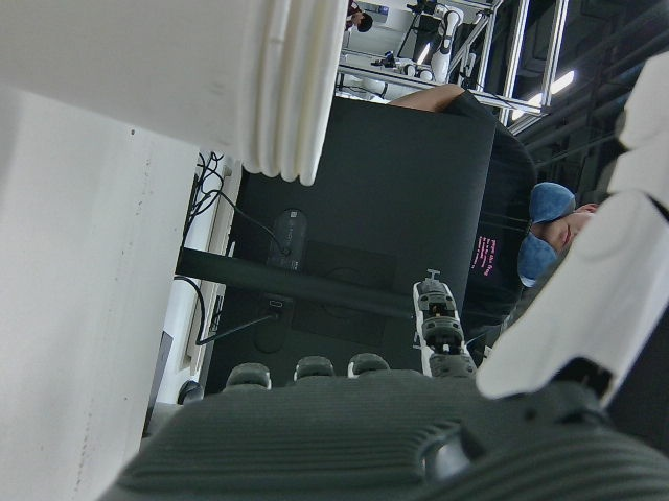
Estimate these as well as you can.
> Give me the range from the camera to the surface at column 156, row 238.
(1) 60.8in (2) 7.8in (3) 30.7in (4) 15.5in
(4) 15.5in
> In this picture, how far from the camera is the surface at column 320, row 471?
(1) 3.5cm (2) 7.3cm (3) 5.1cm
(2) 7.3cm
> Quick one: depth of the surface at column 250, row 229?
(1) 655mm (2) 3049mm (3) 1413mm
(1) 655mm
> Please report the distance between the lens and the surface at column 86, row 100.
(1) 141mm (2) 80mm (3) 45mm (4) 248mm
(1) 141mm
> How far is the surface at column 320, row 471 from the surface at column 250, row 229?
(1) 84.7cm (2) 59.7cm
(2) 59.7cm
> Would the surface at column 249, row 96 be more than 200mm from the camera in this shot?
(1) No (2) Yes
(1) No
